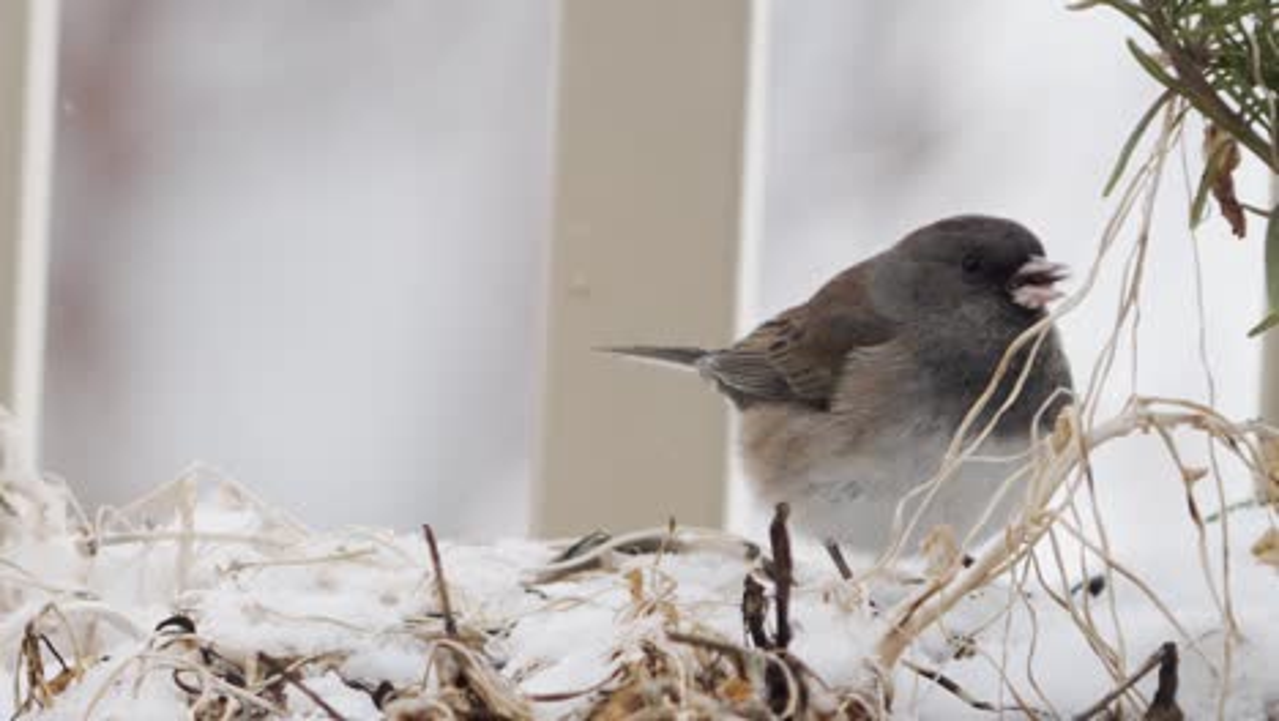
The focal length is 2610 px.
**Question:** How far should the jaws open to grab the dark-eyed junco? Give it in cm. Leave out the unit.
**Answer:** 8.4

